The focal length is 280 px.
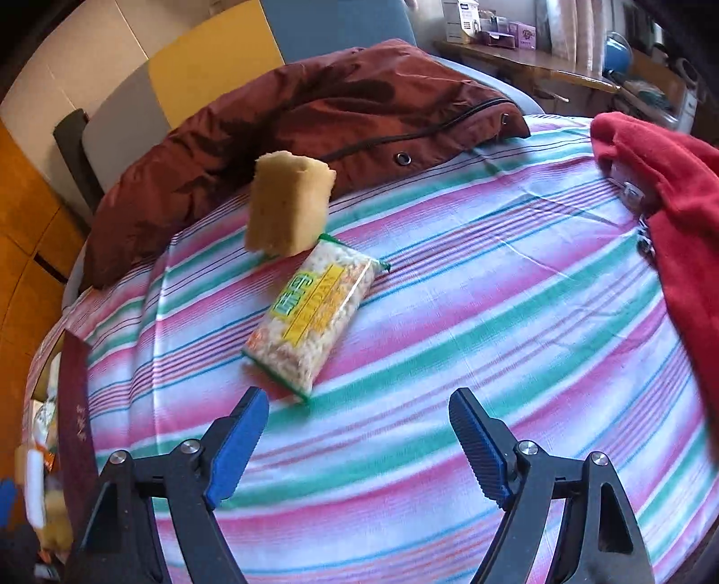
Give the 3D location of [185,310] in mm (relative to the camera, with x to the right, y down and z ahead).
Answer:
(-160, -5, 221)

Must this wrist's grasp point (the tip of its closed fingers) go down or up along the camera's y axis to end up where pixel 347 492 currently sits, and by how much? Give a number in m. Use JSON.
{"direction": "down", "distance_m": 0.061}

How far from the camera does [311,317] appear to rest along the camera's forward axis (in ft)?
0.546

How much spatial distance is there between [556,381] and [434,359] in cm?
8.0

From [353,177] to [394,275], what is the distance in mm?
109

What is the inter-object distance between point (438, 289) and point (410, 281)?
0.065 feet

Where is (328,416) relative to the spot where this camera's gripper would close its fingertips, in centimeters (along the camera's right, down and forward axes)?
(-1.8, 2.3, 2.6)

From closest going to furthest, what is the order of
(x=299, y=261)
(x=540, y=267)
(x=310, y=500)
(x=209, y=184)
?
(x=310, y=500)
(x=540, y=267)
(x=299, y=261)
(x=209, y=184)

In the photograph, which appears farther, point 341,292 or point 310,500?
point 341,292

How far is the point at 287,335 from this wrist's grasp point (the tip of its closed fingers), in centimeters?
6.1

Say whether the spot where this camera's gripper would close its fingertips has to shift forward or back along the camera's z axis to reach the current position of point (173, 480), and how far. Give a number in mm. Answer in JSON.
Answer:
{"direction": "back", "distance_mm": 75}

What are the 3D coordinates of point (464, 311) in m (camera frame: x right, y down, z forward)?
(0.068, -0.002, 0.168)

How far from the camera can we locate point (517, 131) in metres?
0.213

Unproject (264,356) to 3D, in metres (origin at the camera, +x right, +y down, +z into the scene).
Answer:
(-0.058, 0.026, 0.164)

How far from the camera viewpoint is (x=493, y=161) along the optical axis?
0.738 ft

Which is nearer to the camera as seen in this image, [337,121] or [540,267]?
[540,267]

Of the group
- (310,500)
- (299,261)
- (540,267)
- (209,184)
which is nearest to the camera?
(310,500)

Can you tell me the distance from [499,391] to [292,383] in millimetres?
121

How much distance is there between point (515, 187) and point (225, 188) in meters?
0.319

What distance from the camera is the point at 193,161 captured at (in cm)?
23.0

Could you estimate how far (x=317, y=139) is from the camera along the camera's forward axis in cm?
22.3

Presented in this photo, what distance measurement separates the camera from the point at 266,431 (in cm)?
15.7

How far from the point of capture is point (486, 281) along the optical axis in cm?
17.4

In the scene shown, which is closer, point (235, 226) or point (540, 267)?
point (540, 267)

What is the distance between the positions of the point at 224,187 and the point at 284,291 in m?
0.208

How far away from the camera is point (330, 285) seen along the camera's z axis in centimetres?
17.5

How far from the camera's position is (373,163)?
0.226 m
